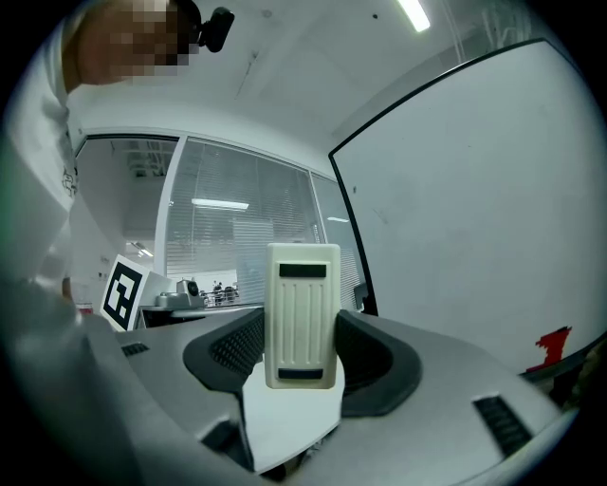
Which one is more in the foreground, the whiteboard eraser at (302, 316) or the spot at (235, 145)?
=> The closer one is the whiteboard eraser at (302, 316).
Which one is more in the foreground, the spot at (351, 261) or the spot at (403, 175)?
=> The closer one is the spot at (403, 175).
Which one is more in the foreground, the spot at (404, 311) or the spot at (381, 178)?
=> The closer one is the spot at (404, 311).
Which one is more in the foreground, the spot at (308, 212) or the spot at (375, 119)?
=> The closer one is the spot at (375, 119).
Could you work out the distance between the whiteboard eraser at (302, 316) and the spot at (404, 311)? Roughly is fine.
=> It comes to 0.40 m.
